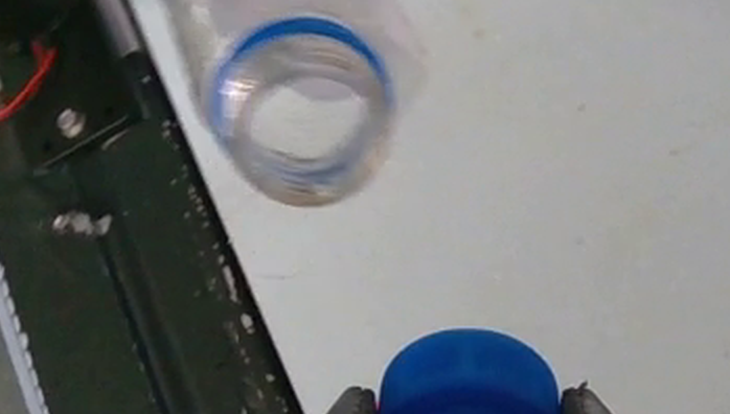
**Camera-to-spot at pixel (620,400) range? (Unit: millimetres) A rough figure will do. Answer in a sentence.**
In this image, the depth of the spot at pixel (620,400) is roughly 399 millimeters.

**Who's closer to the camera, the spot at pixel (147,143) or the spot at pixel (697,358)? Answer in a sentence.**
When the spot at pixel (147,143) and the spot at pixel (697,358) are compared by distance to the camera, the closer is the spot at pixel (697,358).

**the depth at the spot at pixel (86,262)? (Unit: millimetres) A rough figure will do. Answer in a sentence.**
The depth of the spot at pixel (86,262) is 503 millimeters.

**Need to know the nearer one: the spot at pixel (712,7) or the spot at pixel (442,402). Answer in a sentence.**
Out of the spot at pixel (712,7) and the spot at pixel (442,402), closest to the camera is the spot at pixel (442,402).

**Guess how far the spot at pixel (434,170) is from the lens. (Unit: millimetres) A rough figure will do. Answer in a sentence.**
The distance between the camera and the spot at pixel (434,170) comes out to 462 millimeters.

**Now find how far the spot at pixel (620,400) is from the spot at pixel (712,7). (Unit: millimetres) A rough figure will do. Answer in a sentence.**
From the spot at pixel (712,7) to the spot at pixel (620,400) it is 201 millimeters.

